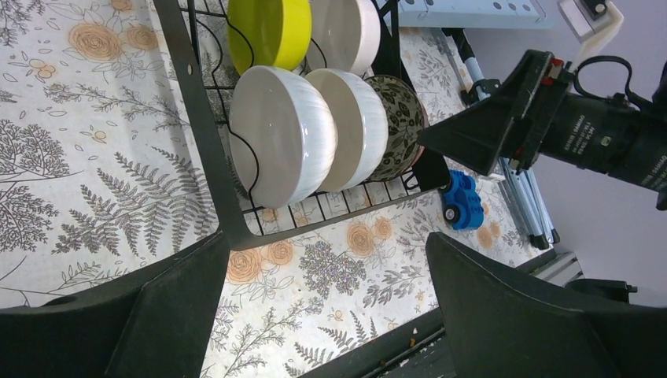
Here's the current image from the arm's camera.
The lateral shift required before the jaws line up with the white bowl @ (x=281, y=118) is 3.9 centimeters left.
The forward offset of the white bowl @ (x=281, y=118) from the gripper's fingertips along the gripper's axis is 12.9 centimeters.
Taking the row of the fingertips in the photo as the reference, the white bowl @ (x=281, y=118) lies above it.
